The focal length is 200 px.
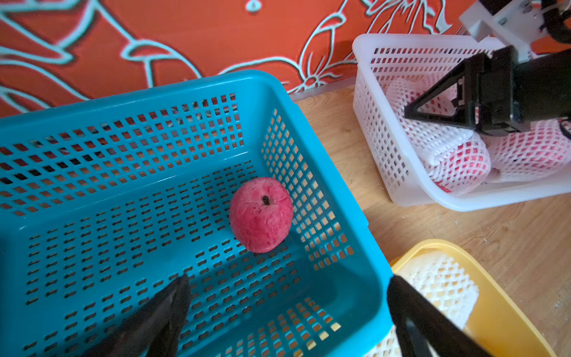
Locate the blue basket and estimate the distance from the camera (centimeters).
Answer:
(154, 92), 19.7 centimeters

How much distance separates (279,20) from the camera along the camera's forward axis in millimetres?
283

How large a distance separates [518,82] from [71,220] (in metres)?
0.494

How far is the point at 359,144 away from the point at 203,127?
0.809 ft

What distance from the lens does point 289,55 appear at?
13.20 inches

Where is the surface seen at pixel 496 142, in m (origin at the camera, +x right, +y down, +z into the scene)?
(0.330, -0.045, 0.317)

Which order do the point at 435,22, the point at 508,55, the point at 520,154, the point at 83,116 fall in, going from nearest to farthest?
the point at 83,116 → the point at 508,55 → the point at 520,154 → the point at 435,22

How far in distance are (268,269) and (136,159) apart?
0.191m

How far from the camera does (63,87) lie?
0.223m

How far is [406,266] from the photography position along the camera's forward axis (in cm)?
20.7

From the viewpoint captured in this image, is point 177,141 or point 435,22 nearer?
point 177,141

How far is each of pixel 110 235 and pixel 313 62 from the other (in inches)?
15.19

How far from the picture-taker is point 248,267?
0.234m

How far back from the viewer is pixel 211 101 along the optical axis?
0.226m

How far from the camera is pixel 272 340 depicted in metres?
0.168

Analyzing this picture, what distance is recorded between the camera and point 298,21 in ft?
0.979

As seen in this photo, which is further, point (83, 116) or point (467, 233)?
point (467, 233)

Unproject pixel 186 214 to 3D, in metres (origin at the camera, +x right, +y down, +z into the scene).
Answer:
(-0.128, 0.049, 0.249)
